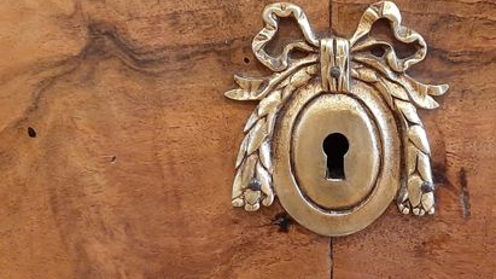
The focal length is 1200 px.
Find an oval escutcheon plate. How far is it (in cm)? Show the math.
Location: (337, 125)
Endpoints: (327, 233), (371, 6)
Size in pixels = sqrt((371 - 327)^2 + (233 - 6)^2) = 231 px
True size: about 6.5 cm
Depth = focal length * true size / size in pixels = 1200 * 6.5 / 231 = 33.8 cm
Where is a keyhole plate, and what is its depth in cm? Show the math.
Location: (357, 162)
Endpoints: (336, 236), (337, 93)
Size in pixels = sqrt((337 - 336)^2 + (236 - 93)^2) = 143 px
True size: about 4.0 cm
Depth = focal length * true size / size in pixels = 1200 * 4.0 / 143 = 33.6 cm
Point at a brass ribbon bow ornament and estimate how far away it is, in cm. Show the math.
Location: (337, 79)
Endpoints: (231, 98), (445, 88)
Size in pixels = sqrt((445 - 231)^2 + (98 - 88)^2) = 214 px
True size: about 6.1 cm
Depth = focal length * true size / size in pixels = 1200 * 6.1 / 214 = 34.2 cm
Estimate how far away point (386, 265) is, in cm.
34.6
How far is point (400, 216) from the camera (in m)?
0.344
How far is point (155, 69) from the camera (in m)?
0.340
